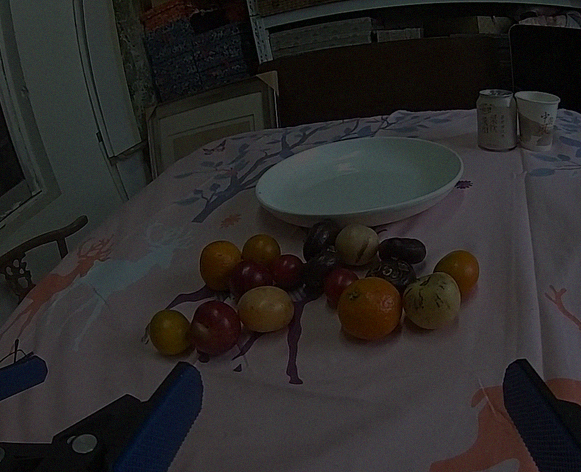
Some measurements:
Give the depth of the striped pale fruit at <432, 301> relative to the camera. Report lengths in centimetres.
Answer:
23.4 cm
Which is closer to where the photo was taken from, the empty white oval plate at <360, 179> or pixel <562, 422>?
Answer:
pixel <562, 422>
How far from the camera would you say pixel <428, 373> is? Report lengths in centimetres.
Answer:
21.7 cm
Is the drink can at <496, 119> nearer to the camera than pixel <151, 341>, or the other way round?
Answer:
pixel <151, 341>
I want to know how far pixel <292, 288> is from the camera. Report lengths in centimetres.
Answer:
33.7 cm
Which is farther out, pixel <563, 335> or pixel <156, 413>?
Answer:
pixel <563, 335>
